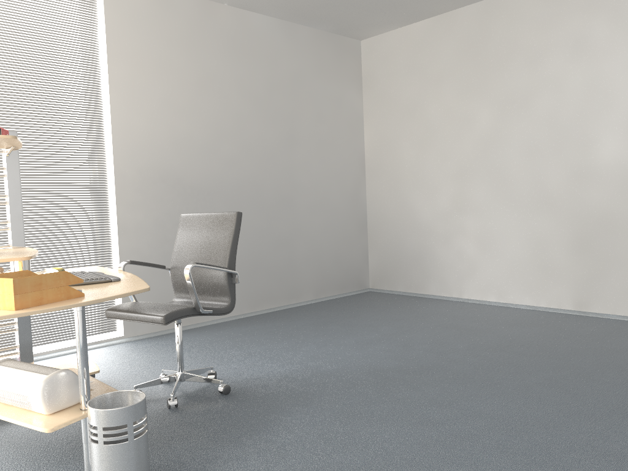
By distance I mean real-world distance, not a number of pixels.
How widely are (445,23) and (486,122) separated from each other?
1.15 meters

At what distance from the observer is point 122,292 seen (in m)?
2.30

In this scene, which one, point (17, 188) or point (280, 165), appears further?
point (280, 165)

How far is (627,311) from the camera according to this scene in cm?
456

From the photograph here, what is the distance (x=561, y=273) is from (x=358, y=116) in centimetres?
288

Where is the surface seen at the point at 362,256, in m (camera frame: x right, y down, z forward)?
(0.58, 0.25, 6.52)

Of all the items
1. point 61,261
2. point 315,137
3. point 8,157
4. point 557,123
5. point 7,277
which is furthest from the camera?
point 315,137

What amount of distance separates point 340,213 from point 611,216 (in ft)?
9.06

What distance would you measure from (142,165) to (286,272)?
1885mm

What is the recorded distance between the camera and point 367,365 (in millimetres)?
3568

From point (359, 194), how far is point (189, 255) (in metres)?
3.44

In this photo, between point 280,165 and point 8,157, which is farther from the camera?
point 280,165

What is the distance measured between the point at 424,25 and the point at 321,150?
172cm

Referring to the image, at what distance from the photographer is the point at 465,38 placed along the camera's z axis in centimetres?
547

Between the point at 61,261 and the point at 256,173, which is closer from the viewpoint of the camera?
the point at 61,261

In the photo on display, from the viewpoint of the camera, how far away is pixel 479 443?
2375 mm

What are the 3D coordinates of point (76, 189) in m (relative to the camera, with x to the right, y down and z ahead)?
(-1.87, -0.37, 4.29)

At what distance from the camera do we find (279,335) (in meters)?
4.50

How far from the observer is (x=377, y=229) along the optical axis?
6472 mm

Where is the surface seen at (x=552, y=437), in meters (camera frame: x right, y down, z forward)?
(1.05, 0.89, 2.40)

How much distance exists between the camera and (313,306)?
574 centimetres

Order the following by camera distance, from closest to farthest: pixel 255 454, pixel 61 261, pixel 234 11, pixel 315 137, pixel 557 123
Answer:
1. pixel 255 454
2. pixel 61 261
3. pixel 557 123
4. pixel 234 11
5. pixel 315 137

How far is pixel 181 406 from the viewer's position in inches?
117
